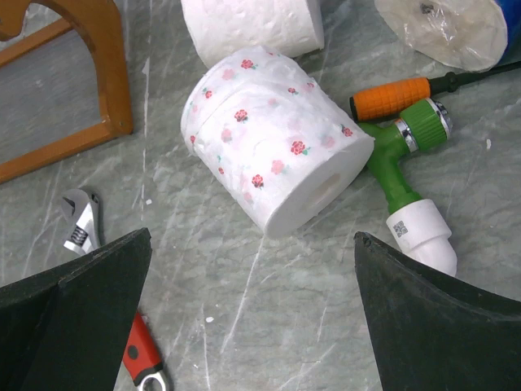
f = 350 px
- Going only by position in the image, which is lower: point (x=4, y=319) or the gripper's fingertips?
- point (x=4, y=319)
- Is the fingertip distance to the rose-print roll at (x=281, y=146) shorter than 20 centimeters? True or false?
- true
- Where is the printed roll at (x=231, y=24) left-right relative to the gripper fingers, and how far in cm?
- 2.1 centimeters left
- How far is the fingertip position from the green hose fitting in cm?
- 19.1 centimeters
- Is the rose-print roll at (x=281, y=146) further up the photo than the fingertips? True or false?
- true
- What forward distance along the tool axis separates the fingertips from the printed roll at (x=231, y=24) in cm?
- 21.1 centimeters
